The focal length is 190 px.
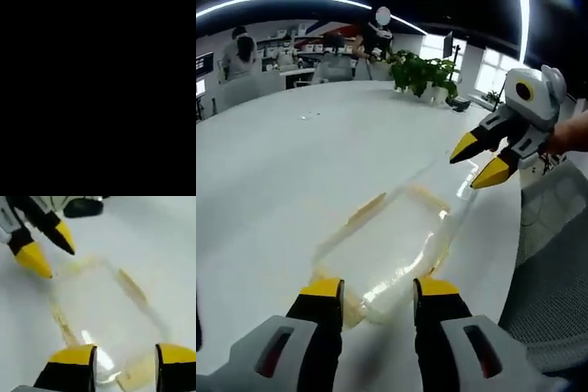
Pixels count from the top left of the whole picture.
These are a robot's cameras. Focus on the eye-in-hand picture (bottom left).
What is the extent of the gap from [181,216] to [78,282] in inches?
11.86

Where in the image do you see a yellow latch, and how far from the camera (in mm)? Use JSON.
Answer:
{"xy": [137, 373], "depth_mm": 185}

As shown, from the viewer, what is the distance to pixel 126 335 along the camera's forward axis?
0.22 meters

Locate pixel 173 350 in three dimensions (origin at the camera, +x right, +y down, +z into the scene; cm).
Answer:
(4.1, 3.4, 9.8)

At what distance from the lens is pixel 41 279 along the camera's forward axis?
290mm

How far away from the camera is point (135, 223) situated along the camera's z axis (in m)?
0.38

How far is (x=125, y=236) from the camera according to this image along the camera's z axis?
1.140 feet

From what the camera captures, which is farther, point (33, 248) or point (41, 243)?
point (41, 243)

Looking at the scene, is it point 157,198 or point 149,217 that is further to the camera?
point 157,198

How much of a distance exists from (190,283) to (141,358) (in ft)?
0.45

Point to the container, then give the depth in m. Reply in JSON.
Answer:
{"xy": [103, 313], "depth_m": 0.240}

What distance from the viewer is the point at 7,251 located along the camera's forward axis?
35.2 centimetres

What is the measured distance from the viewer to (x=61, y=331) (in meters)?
0.23

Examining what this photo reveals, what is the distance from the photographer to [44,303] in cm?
25.9

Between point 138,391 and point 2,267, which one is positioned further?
point 2,267

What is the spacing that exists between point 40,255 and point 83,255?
0.12m

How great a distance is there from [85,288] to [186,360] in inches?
7.88

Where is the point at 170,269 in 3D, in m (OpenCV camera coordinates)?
(0.114, -0.036, 0.276)

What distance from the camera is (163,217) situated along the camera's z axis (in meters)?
0.39
